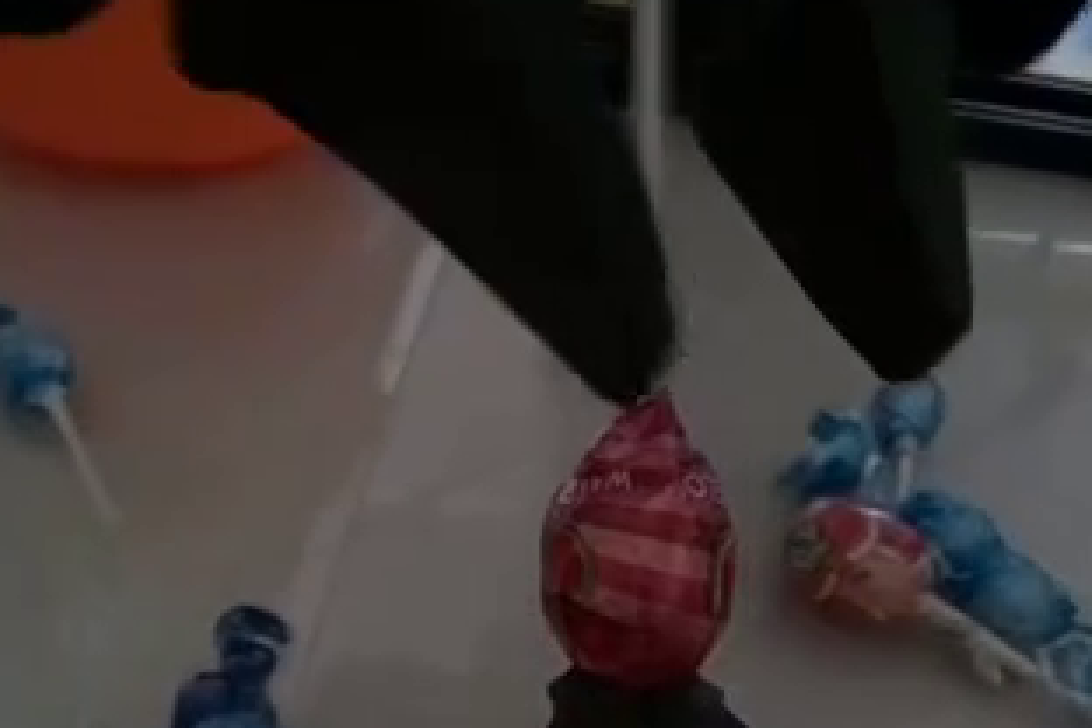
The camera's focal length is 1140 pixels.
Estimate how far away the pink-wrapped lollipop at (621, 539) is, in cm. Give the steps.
True size ~ 1.8 cm
Edges: (544, 539), (733, 539)
Size in pixels = 733 - 544 = 189 px
Depth = focal length * true size / size in pixels = 1140 * 1.8 / 189 = 10.9 cm
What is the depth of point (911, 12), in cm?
11.8
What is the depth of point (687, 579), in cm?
10.7
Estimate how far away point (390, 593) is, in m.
0.252
